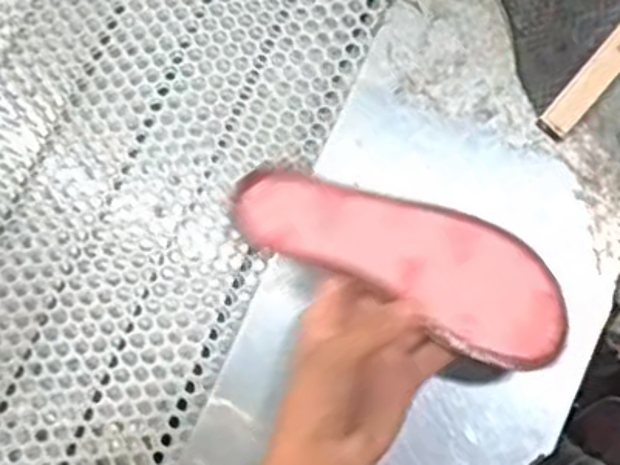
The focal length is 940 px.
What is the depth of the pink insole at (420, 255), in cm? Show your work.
Edge pixels: (243, 177), (564, 342)
Physical size ≈ 22.9 cm
Size in the image = √((564 - 243)² + (342 - 177)²) = 361 px
Depth = focal length × physical size / size in the image = 940 × 22.9 / 361 = 59.6 cm
